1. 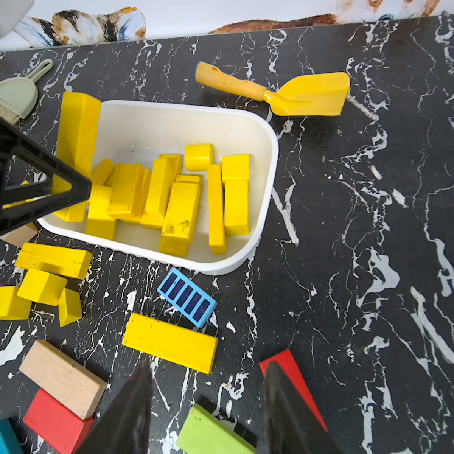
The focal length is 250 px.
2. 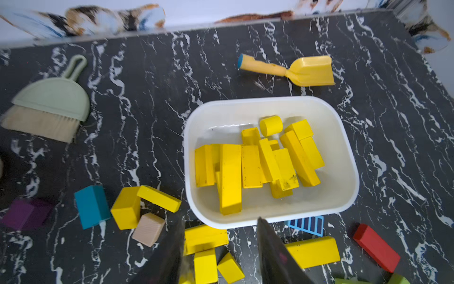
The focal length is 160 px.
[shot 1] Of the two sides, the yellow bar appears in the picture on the left.
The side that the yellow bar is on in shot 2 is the right.
